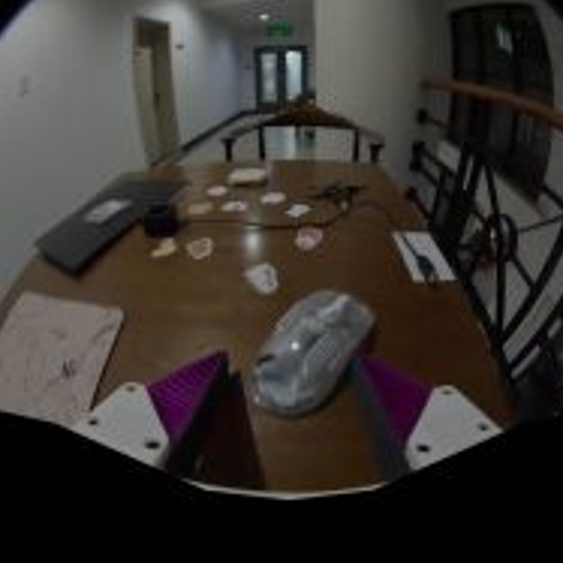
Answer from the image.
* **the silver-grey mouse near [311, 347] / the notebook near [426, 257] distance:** 8 inches
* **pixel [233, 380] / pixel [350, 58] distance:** 61 inches
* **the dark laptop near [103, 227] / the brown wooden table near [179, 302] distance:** 10 inches
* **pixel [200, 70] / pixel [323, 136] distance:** 136 inches
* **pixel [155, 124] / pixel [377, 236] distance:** 148 inches
